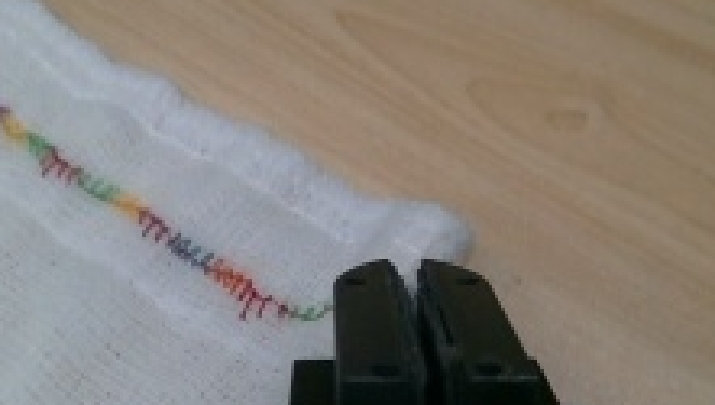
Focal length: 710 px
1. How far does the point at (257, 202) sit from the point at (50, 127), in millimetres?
55 mm
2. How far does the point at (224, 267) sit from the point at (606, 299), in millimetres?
74 mm
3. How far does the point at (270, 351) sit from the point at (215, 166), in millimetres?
52 mm
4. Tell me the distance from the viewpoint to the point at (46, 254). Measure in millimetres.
131 mm
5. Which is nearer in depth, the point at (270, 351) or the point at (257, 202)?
The point at (270, 351)
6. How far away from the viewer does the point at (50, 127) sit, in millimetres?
160 mm
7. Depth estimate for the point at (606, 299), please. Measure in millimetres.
137 mm
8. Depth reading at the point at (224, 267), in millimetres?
129 mm
